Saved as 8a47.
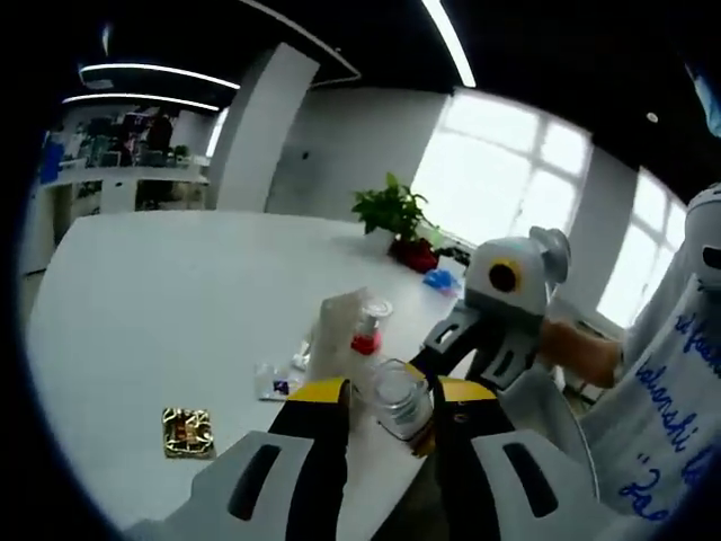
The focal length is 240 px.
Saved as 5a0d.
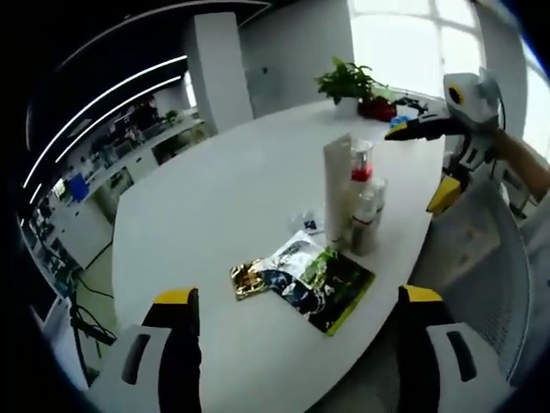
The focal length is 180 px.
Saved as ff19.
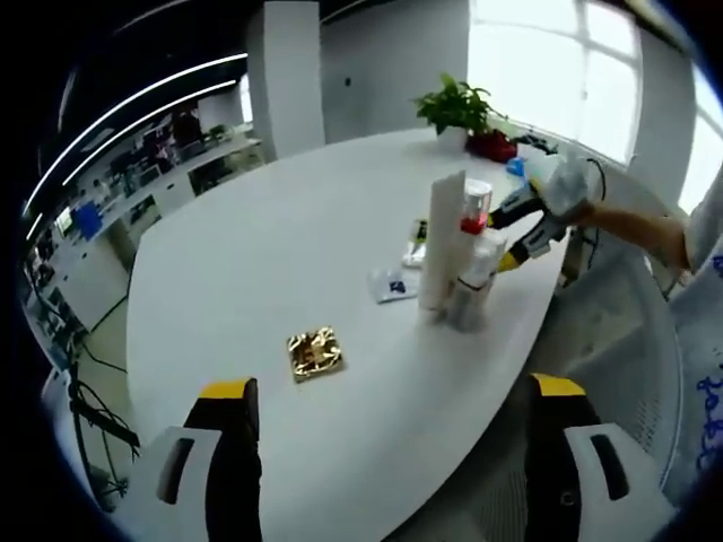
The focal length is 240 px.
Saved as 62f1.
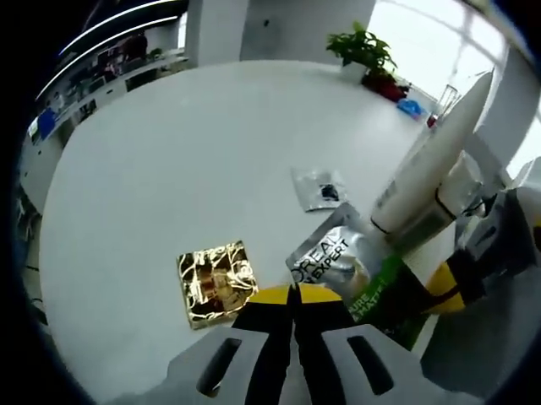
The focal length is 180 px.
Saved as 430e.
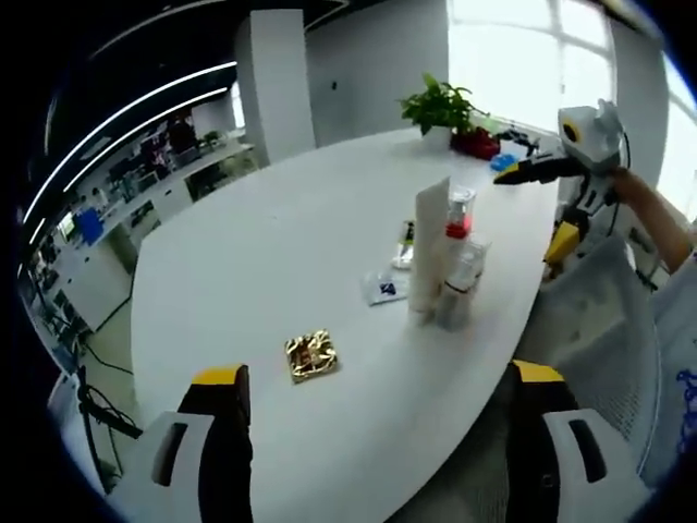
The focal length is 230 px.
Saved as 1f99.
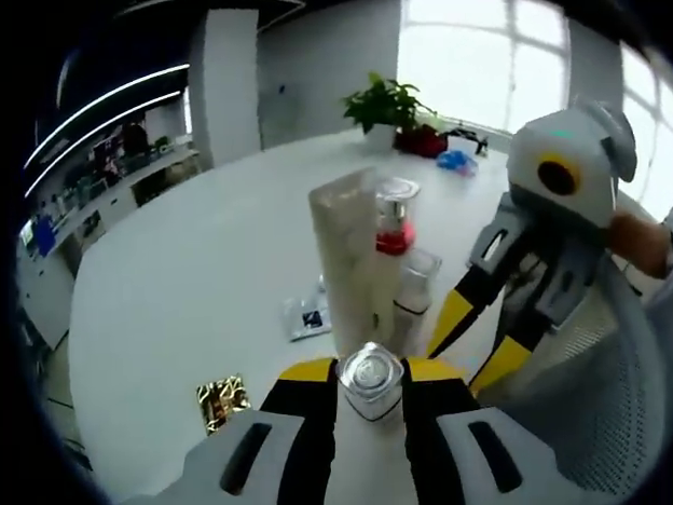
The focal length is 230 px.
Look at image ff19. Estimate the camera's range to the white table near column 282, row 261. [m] approximately 0.40 m
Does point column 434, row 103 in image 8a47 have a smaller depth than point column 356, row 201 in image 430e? no
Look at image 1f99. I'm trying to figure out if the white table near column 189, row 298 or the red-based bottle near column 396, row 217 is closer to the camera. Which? the red-based bottle
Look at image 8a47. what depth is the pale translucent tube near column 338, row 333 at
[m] approximately 0.18 m
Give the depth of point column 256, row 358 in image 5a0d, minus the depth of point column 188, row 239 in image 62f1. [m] 0.04 m
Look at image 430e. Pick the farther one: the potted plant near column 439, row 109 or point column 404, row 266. the potted plant near column 439, row 109
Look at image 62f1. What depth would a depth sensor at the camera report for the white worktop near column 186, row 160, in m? approximately 0.20 m
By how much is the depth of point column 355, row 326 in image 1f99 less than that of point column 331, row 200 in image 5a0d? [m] 0.06 m
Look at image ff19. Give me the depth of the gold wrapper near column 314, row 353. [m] approximately 0.27 m
